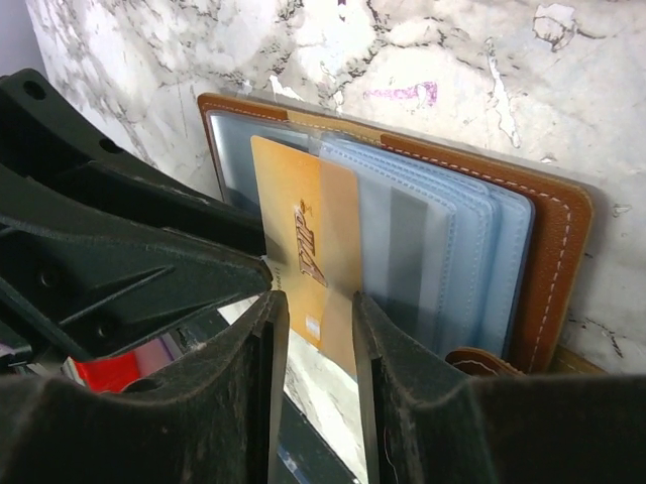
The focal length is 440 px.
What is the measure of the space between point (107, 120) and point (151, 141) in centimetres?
10.5

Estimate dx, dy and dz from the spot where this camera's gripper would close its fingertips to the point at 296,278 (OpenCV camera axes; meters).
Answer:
(-0.010, -0.005, 0.024)

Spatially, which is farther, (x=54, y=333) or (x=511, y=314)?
(x=54, y=333)

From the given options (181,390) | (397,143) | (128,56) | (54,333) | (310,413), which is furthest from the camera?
(128,56)

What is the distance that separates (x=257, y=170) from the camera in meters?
0.164

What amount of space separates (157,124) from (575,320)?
25.5 centimetres

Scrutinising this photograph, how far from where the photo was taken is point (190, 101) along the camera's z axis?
224 millimetres

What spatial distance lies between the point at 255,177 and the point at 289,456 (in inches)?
8.10

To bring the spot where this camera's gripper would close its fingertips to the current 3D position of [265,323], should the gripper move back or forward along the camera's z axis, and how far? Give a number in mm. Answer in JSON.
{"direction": "back", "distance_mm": 40}

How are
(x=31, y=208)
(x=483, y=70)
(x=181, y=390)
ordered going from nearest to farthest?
(x=181, y=390) → (x=483, y=70) → (x=31, y=208)

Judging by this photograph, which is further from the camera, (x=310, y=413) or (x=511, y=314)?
(x=310, y=413)

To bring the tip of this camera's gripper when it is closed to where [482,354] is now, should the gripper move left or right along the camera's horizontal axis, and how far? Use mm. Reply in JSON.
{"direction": "right", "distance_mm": 38}

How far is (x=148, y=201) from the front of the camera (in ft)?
0.580

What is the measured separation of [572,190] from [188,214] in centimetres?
13.9

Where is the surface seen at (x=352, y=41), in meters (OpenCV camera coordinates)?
(0.008, -0.056, 0.123)

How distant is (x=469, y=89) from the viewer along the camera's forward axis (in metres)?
0.099

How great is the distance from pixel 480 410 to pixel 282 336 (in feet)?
0.330

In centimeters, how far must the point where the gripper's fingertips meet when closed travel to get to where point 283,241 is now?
3.2

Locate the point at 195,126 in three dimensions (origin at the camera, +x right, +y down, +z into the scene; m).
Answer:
(-0.066, -0.060, 0.230)

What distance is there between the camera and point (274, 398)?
4.36 inches

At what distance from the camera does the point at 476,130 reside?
101 millimetres

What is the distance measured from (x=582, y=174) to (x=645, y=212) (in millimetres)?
13

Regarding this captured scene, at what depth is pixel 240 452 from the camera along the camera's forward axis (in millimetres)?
76

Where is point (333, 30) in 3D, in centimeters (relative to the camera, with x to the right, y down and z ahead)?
(0.3, -6.2, 12.8)

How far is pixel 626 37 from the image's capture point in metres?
0.073

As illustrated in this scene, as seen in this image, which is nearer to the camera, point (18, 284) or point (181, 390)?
point (181, 390)

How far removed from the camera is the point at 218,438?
0.062 m
